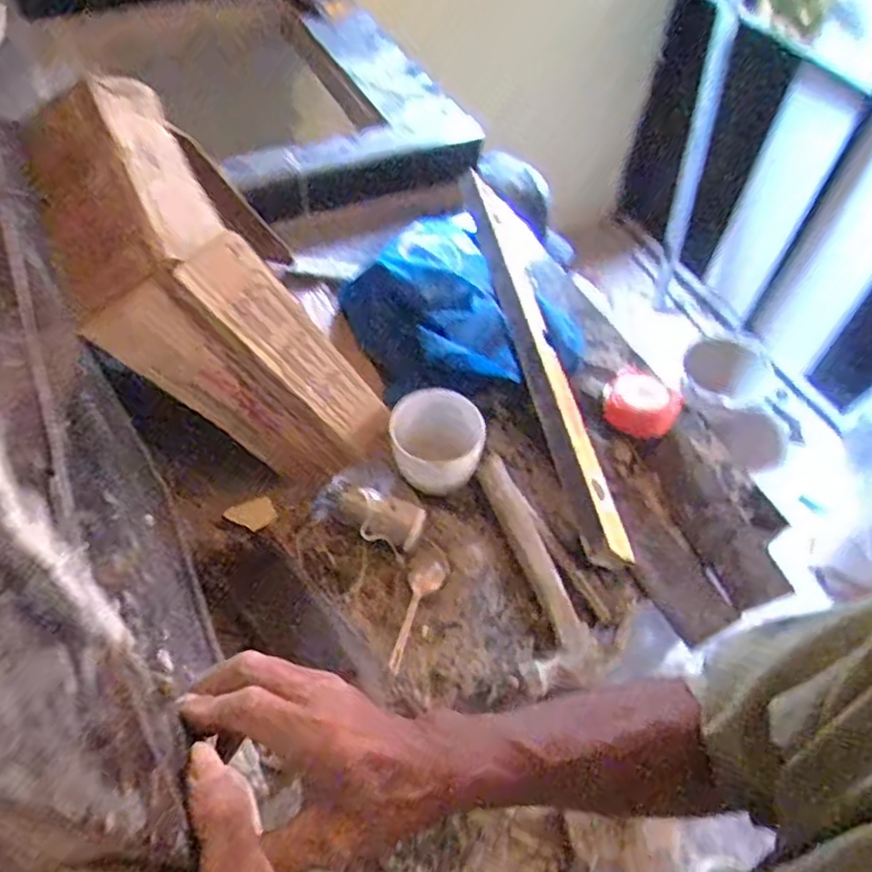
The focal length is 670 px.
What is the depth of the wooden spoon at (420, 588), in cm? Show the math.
Edge pixels: (443, 563), (389, 670)
True span across the view ≈ 11.6 cm
Apparent span = √((443 − 389)² + (670 − 563)²) = 120 px
Distance = focal length × true span ÷ apparent span = 670 × 11.6 ÷ 120 = 64.8 cm
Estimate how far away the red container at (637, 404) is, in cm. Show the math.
Edge pixels: (606, 384), (672, 427)
True span across the view ≈ 9.3 cm
Apparent span = √((672 − 606)² + (427 − 384)²) = 79 px
Distance = focal length × true span ÷ apparent span = 670 × 9.3 ÷ 79 = 78.9 cm
